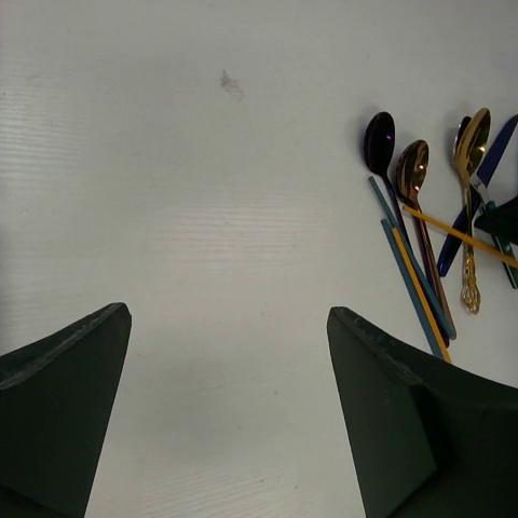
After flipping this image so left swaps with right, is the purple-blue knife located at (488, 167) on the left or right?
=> left
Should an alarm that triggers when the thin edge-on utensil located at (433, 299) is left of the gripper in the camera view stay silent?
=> yes
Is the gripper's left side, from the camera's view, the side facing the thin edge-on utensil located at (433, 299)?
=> no
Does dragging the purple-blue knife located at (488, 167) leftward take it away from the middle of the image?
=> no
